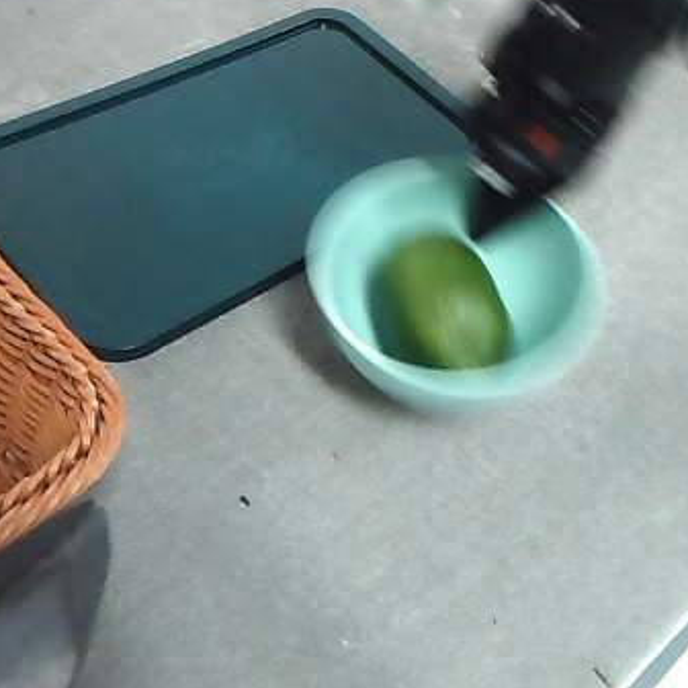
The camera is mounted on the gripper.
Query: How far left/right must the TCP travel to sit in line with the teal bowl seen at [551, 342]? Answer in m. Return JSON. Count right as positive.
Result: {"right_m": 0.052}
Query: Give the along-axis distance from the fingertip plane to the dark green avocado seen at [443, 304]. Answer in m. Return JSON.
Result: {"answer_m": 0.273}
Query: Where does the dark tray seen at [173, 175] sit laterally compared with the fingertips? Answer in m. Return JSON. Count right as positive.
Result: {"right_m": -0.136}
